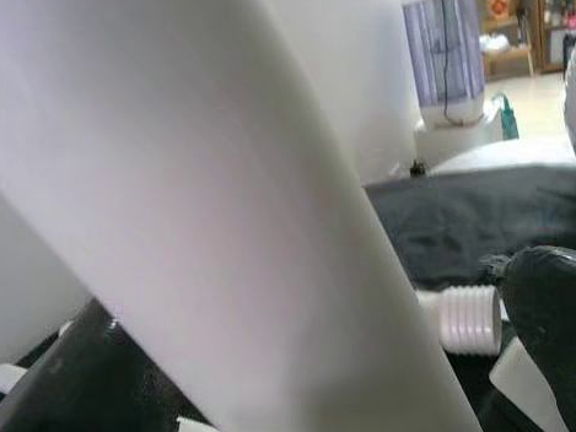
Prompt: From the leg at (233, 258), how far is the point at (241, 95)?
Response: 2.0 centimetres

Prompt: Note to self: check how much farther the point at (515, 317) is from the camera than the point at (241, 95).
1) 2.7 centimetres
2) 5.9 centimetres
Response: 1)

Prompt: Not the pixel distance, the real one: how far is the point at (564, 280) from the point at (227, 85)?
1) 9.8 centimetres
2) 5.9 centimetres
Response: 2)

Prompt: camera to the leg at (233, 258) distance pls
1) 1.8 centimetres
2) 1.0 centimetres
3) 3.3 centimetres
4) 5.8 centimetres
Response: 4)

Prompt: Report the depth value at the point at (147, 422).
1) 6.6 centimetres
2) 14.1 centimetres
3) 30.3 centimetres
Response: 1)

Prompt: From this vantage point, how far off is the point at (305, 343)?
1) 6.1 centimetres
2) 3.2 centimetres
Response: 1)

Prompt: Work out how far the point at (235, 377) is from the camera's viewpoint.
1) 13.8 centimetres
2) 6.4 centimetres
3) 2.9 centimetres
4) 30.2 centimetres
Response: 2)

Prompt: Depth reading at the point at (564, 280)?
1) 14.1 centimetres
2) 7.6 centimetres
Response: 2)

